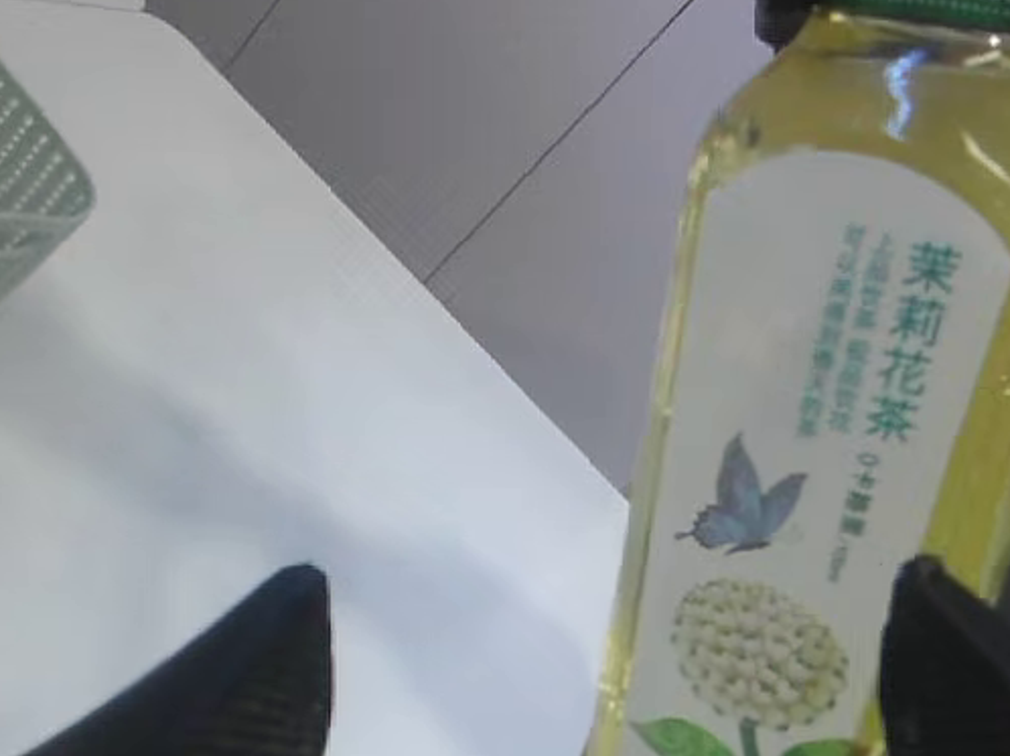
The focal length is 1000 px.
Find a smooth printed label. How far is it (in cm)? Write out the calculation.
Position in the image: (806, 525)
Edge pixels: (664, 466), (916, 550)
Span in the image = √((916 − 664)² + (550 − 466)²) = 266 px
Real span ≈ 3.7 cm
Depth = focal length × real span / span in the image = 1000 × 3.7 / 266 = 13.9 cm
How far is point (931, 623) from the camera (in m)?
0.104
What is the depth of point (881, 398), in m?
0.128
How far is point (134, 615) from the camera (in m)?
0.416
